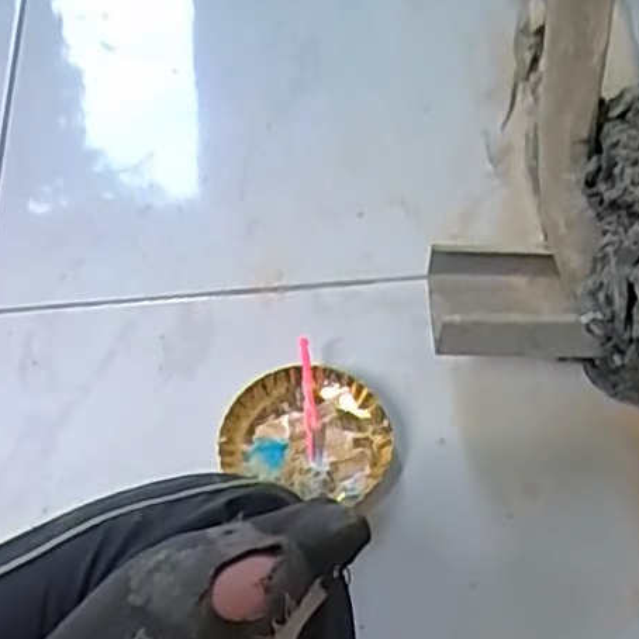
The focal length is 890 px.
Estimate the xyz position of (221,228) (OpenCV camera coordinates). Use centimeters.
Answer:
(-7.8, -7.2, 72.5)

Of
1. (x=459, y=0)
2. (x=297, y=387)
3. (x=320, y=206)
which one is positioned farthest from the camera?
(x=459, y=0)

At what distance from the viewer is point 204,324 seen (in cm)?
68.7

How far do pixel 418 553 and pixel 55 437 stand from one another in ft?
0.912

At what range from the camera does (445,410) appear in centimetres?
62.7

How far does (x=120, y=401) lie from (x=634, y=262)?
366mm

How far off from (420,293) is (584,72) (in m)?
0.208

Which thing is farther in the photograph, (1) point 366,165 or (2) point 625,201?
(1) point 366,165

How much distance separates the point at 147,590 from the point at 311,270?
369mm

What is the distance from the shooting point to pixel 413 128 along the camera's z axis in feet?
2.467

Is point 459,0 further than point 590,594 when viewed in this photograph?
Yes

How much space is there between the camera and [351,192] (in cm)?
72.9

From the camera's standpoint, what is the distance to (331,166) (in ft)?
2.394

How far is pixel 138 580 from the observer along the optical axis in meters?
0.399

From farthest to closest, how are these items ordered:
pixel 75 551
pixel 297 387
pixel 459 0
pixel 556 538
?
pixel 459 0
pixel 297 387
pixel 556 538
pixel 75 551

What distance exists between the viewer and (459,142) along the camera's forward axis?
0.745 m

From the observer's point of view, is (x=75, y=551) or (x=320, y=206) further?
(x=320, y=206)

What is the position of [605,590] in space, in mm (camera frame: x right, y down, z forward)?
(181, 171, 555)

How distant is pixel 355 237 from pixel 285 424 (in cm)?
17.2

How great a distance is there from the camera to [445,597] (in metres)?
0.563

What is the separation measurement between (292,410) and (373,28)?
0.374 metres

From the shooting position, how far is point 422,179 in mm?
731

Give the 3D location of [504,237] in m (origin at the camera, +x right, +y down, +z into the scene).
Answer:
(0.142, -0.062, 0.700)
